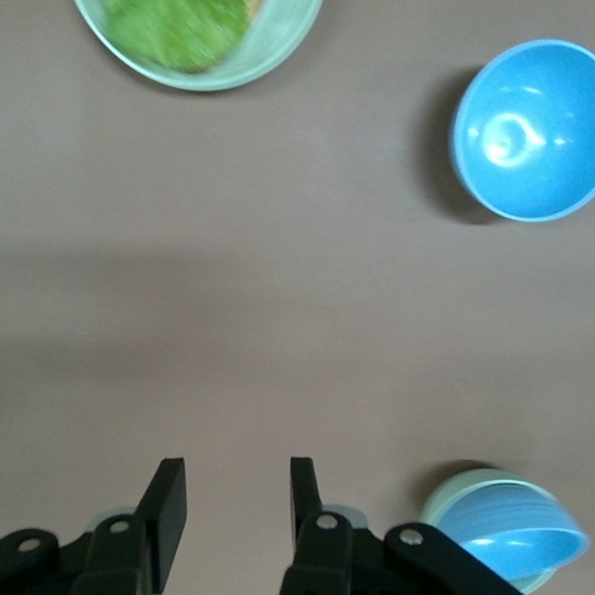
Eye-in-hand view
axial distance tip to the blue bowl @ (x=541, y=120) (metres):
0.258
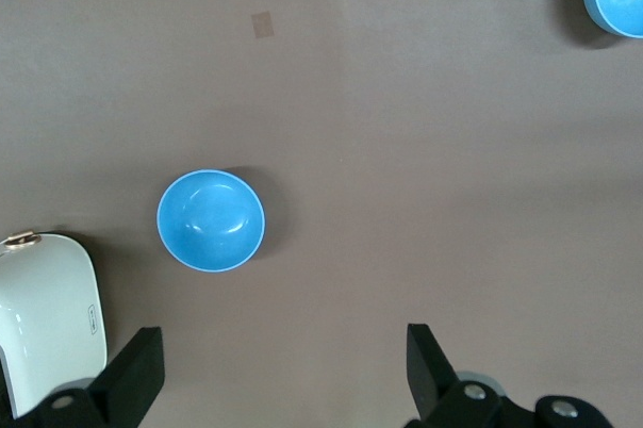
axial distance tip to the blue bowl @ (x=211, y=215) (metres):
0.397
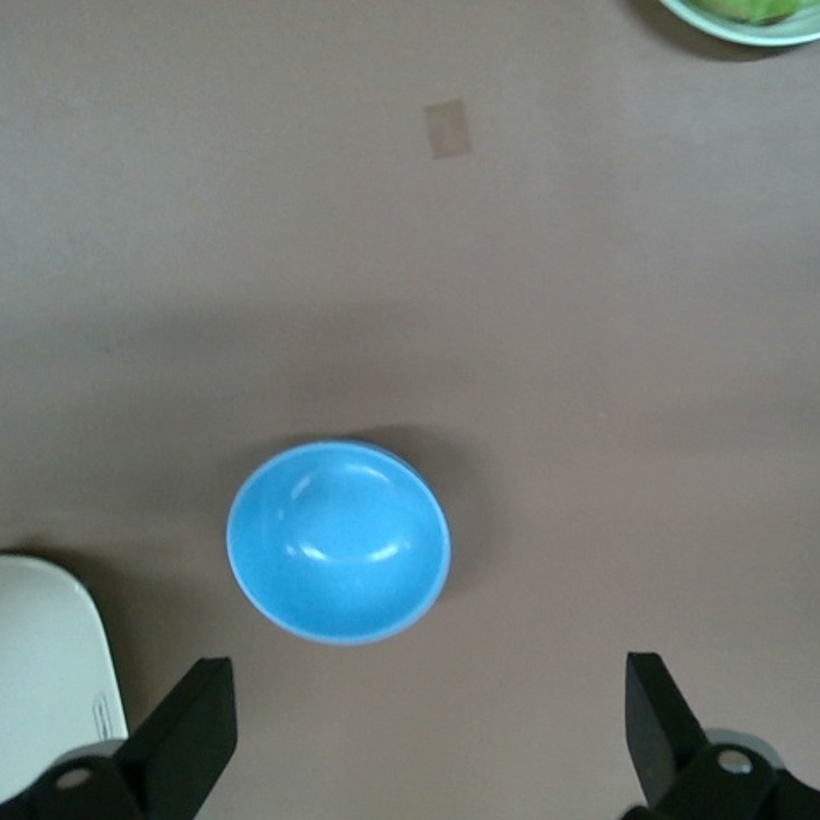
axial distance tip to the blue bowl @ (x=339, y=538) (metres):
0.282
